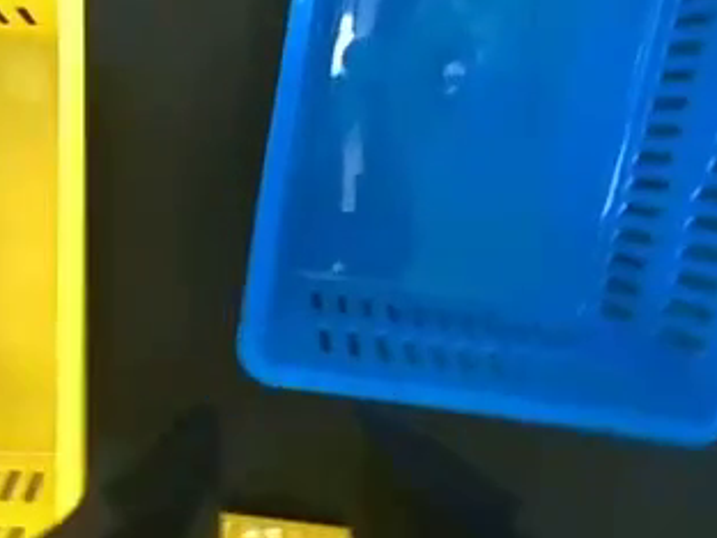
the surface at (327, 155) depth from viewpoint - 20cm
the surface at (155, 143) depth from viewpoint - 20cm
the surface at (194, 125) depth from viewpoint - 20cm
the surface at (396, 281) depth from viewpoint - 21cm
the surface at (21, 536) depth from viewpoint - 18cm
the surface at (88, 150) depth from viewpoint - 19cm
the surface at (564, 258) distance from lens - 22cm
